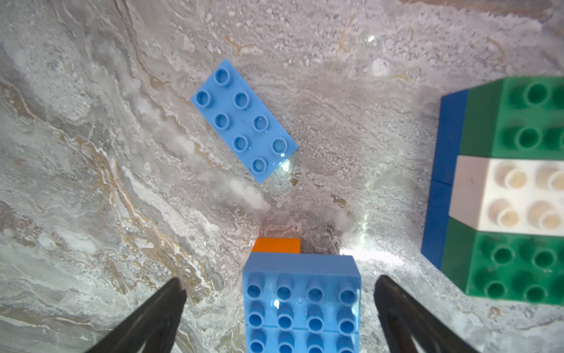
The loose blue brick: nearer than 5 centimeters to the end effector's fingertips? Return a boolean.
=> false
From the wrist camera, does the blue lego block show up left or right of the gripper?
=> right
how much up/down does the arm need to go, in the gripper's own frame, to face the blue lego block straight on
Report lengths in cm.
=> down 1.6 centimeters
